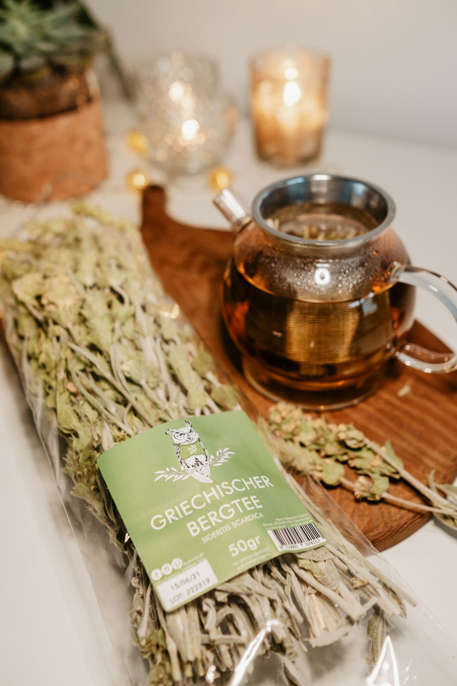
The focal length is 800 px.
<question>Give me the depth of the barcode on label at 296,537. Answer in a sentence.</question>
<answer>The depth of the barcode on label at 296,537 is 31.2 cm.</answer>
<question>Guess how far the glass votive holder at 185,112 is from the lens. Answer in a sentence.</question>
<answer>The depth of the glass votive holder at 185,112 is 63.1 cm.</answer>
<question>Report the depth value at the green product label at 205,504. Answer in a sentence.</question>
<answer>The distance between the lens and the green product label at 205,504 is 31.2 cm.</answer>
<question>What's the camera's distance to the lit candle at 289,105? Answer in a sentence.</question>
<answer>From where the picture was taken, the lit candle at 289,105 is about 61.1 cm away.</answer>
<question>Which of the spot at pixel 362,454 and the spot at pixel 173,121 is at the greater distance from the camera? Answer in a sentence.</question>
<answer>Between the spot at pixel 362,454 and the spot at pixel 173,121, the greater distance from the camera belongs to the spot at pixel 173,121.</answer>
